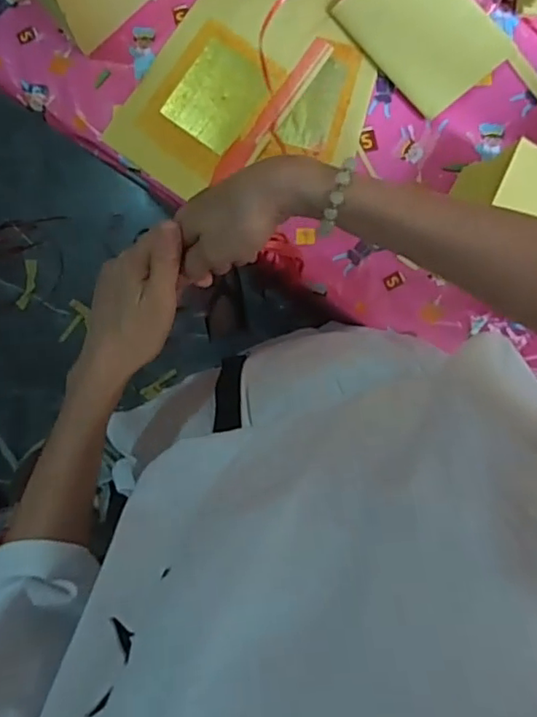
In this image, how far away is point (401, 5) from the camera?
58.0 cm

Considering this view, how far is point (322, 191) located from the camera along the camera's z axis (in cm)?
33.8

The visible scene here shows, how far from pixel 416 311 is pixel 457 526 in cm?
43.8

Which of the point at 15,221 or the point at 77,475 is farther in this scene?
the point at 15,221

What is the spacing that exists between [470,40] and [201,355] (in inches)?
36.08

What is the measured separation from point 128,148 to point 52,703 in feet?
1.671

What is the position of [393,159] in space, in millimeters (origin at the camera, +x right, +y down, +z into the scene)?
(136, -218, 623)

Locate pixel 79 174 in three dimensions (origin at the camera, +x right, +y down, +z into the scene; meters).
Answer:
(-0.474, -0.460, 1.380)

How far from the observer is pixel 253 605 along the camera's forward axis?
233 millimetres

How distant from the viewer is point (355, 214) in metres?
0.348

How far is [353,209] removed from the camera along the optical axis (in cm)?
34.5

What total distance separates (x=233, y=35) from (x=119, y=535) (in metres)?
0.509

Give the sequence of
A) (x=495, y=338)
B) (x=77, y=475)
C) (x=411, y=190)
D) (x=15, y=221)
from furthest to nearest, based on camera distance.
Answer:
(x=15, y=221) → (x=495, y=338) → (x=77, y=475) → (x=411, y=190)

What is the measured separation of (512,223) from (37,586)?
1.177 ft

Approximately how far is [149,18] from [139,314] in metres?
0.402

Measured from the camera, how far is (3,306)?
1367 mm

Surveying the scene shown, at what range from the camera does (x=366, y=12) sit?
58.5cm

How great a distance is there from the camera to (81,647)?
1.035ft

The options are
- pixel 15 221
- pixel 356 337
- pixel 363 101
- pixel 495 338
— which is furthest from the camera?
pixel 15 221

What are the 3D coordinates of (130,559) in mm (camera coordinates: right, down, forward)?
(-82, 115, 360)

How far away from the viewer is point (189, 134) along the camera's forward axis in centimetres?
61.5

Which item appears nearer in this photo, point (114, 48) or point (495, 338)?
point (495, 338)

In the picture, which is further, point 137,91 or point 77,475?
point 137,91
